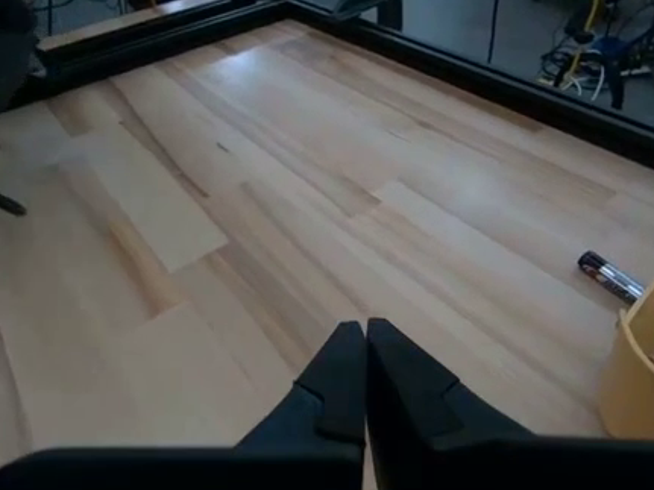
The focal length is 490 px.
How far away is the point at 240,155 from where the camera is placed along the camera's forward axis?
0.374m

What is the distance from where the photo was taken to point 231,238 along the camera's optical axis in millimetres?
303

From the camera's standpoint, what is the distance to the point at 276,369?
0.232m

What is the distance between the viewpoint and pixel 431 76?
0.453m

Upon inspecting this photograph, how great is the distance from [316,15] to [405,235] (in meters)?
0.363

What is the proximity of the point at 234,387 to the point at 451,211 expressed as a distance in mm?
172

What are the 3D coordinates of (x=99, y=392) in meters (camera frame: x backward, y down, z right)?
(-0.226, 0.070, -0.108)

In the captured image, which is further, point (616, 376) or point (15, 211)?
point (15, 211)

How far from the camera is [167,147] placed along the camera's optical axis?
15.23 inches

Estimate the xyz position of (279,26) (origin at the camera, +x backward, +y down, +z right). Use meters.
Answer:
(-0.573, -0.253, -0.055)

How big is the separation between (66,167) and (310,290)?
0.236 meters

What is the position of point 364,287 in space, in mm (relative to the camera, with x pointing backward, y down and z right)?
(-268, 23, 20)

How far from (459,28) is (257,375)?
295.0 centimetres

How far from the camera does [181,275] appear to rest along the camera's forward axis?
11.07 inches

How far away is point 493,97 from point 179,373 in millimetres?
328

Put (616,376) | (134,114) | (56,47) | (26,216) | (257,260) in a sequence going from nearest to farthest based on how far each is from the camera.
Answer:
(616,376) < (257,260) < (26,216) < (134,114) < (56,47)

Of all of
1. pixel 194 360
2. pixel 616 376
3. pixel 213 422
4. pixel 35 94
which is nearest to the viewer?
pixel 616 376

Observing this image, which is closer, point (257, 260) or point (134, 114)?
point (257, 260)

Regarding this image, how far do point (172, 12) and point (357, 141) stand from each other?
1.181 feet

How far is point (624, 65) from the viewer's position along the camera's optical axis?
221.7 cm

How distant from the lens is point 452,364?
230 mm

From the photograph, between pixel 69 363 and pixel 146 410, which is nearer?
pixel 146 410

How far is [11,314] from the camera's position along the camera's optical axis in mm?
265
